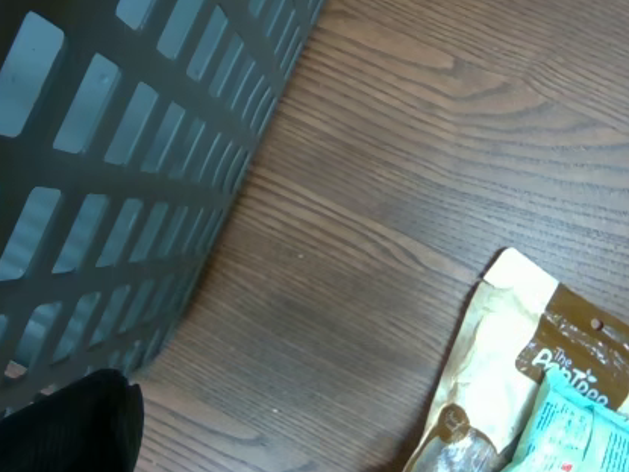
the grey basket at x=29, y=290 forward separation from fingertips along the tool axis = 5 cm
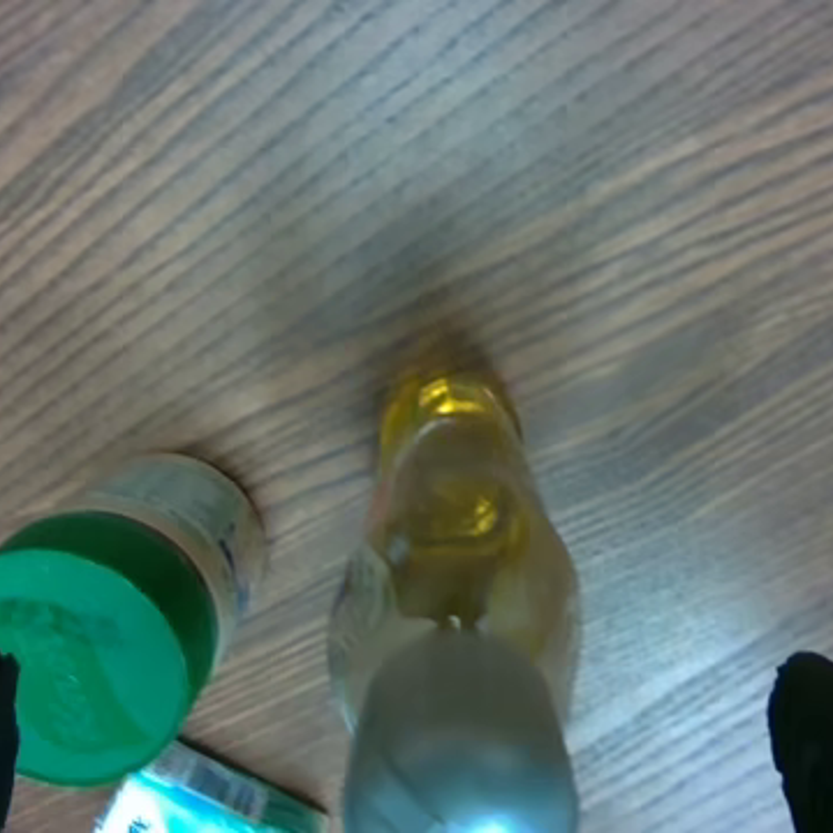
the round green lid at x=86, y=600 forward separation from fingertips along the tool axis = 7 cm
